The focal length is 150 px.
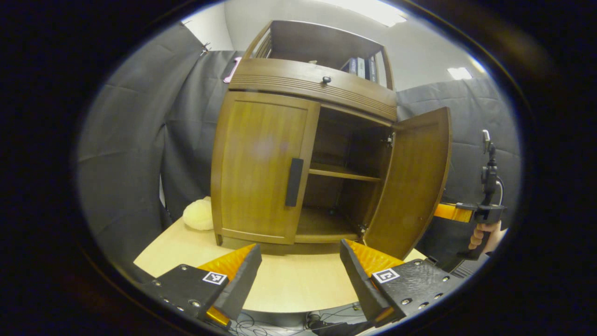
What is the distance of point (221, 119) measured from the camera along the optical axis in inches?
13.94

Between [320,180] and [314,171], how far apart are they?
41.7cm

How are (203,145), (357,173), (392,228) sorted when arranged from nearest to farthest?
1. (392,228)
2. (357,173)
3. (203,145)

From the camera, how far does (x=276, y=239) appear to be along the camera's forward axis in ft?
1.52

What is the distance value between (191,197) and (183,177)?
6.70 inches

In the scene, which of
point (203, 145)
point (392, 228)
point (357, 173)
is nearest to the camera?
point (392, 228)

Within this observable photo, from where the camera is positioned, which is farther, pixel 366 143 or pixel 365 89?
pixel 366 143

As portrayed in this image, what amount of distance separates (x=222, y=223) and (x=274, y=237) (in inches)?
7.36

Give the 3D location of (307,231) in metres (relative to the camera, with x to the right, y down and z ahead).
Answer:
(0.046, 0.294, 0.586)

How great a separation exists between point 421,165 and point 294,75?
0.47 metres

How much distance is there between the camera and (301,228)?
0.60m

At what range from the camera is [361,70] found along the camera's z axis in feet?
1.56

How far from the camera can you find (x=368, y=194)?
556mm

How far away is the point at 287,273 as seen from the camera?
0.43 metres

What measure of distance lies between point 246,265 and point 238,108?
1.315 ft

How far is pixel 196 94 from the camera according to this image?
2.323 feet

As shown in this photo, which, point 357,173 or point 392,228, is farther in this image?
point 357,173

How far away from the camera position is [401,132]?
37.9cm

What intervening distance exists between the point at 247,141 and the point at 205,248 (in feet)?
1.68

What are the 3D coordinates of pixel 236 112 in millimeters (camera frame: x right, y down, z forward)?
(-164, -180, 356)

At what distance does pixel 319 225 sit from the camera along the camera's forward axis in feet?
2.12

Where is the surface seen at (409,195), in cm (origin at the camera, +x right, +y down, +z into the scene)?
(32.3, 8.1, 33.1)

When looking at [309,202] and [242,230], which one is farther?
[309,202]
